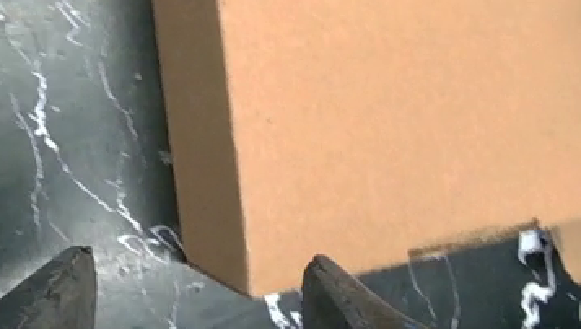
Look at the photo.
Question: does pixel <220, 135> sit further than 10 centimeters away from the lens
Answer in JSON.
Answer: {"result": true}

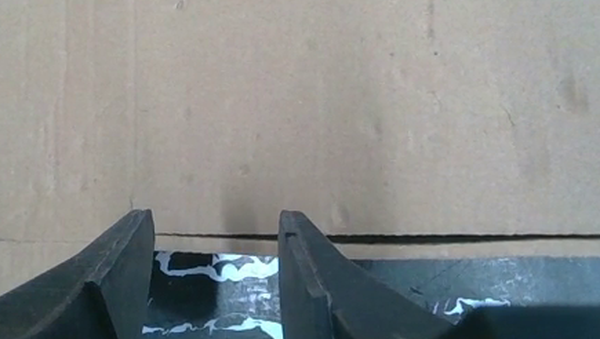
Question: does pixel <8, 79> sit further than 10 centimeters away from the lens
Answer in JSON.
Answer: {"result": true}

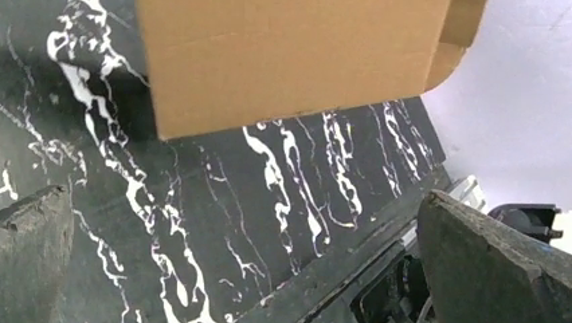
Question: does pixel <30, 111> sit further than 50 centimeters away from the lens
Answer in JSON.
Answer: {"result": false}

